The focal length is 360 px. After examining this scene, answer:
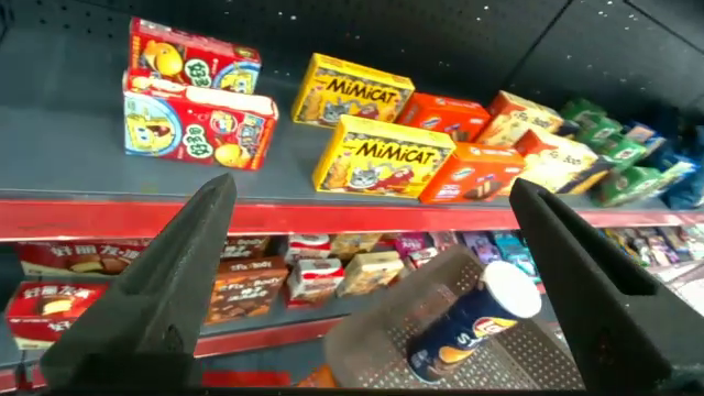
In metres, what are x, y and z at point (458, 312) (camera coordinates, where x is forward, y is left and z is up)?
(0.433, -0.132, -0.140)

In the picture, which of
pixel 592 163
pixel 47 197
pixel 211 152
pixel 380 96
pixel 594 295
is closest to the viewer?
pixel 594 295

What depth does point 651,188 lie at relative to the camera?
0.863 m

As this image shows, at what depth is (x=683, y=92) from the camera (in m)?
0.999

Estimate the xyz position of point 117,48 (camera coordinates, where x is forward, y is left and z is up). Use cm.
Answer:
(51.0, 32.1, 20.5)

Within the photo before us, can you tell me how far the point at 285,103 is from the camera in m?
0.575

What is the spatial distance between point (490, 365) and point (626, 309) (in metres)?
0.575

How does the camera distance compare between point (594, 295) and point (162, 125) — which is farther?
point (162, 125)

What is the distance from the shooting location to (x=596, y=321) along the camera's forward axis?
0.082 meters

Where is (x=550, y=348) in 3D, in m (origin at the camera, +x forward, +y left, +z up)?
(0.566, -0.318, -0.239)

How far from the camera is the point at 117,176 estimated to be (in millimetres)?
379

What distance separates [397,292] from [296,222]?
168 millimetres

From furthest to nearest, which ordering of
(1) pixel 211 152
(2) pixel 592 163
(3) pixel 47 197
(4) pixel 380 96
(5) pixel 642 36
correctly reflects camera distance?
(5) pixel 642 36
(2) pixel 592 163
(4) pixel 380 96
(1) pixel 211 152
(3) pixel 47 197

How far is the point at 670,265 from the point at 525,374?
4.501 ft

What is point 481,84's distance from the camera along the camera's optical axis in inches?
30.22

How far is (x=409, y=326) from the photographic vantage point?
21.50 inches

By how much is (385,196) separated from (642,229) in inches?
63.44

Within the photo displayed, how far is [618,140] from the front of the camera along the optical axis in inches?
32.06

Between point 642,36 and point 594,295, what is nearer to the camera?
point 594,295

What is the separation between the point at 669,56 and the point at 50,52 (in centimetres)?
122.2

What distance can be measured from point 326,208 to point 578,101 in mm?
732

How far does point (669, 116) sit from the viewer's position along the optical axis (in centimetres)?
102.3

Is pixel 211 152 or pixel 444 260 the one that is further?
pixel 444 260
